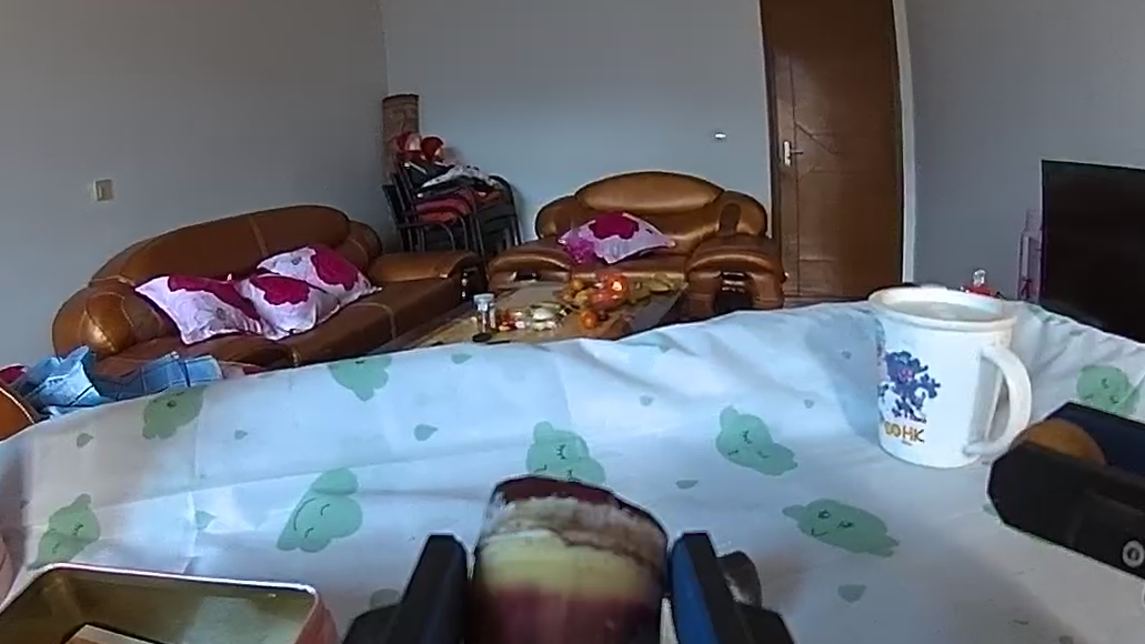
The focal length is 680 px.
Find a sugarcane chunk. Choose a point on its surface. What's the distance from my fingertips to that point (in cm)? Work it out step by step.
Where the fingertips would meet: pixel (566, 558), depth ≈ 13.1 cm
Sugarcane chunk: pixel (568, 591), depth ≈ 10.5 cm
Ahead = object depth - fingertip depth = 10.5 - 13.1 = -2.6 cm
Right of the fingertips ≈ 0.0 cm
Down from the fingertips ≈ -0.1 cm
Straight-line distance = sqrt(ahead^2 + right^2 + down^2) = sqrt((-2.6)^2 + 0.0^2 + (-0.1)^2) = 2.6 cm
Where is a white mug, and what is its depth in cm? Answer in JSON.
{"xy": [948, 378], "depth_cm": 35.1}
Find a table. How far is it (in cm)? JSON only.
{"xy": [976, 600], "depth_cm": 24.9}
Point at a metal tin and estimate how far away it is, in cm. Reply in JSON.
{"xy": [66, 600], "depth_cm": 23.4}
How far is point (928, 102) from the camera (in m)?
3.384
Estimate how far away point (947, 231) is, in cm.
334.3
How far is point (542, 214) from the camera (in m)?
4.073
